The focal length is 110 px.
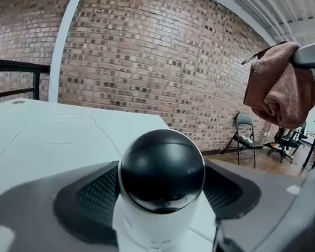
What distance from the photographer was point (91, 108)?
0.472 metres

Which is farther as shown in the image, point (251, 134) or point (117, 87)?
point (251, 134)

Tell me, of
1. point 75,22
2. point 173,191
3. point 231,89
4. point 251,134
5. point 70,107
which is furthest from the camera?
point 251,134

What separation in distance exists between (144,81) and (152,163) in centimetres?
112.3

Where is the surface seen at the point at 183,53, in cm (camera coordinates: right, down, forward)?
(29.3, -82.0, 105.8)

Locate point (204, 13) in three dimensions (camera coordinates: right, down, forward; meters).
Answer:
(0.612, -1.420, 0.890)

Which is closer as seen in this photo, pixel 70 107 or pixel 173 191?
pixel 173 191

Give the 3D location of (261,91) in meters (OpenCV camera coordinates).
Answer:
(0.149, -0.045, 0.116)

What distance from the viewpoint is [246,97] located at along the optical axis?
0.140 metres

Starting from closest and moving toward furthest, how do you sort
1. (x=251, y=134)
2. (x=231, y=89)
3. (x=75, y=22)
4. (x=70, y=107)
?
(x=70, y=107), (x=75, y=22), (x=231, y=89), (x=251, y=134)

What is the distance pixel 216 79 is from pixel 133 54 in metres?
1.096

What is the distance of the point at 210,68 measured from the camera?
46.96 inches

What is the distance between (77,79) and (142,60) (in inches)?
28.08

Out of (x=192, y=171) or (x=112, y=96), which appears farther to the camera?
(x=112, y=96)

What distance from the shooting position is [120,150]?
0.260m

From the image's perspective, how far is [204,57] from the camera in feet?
3.693

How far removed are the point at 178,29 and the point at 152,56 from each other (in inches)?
18.51

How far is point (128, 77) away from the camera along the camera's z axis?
1.040 meters

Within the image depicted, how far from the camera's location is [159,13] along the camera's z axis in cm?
82.7

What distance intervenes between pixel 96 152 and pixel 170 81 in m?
1.114

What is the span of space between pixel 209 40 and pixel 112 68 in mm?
1236

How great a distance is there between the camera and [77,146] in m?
0.227

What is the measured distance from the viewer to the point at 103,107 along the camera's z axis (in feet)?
3.597
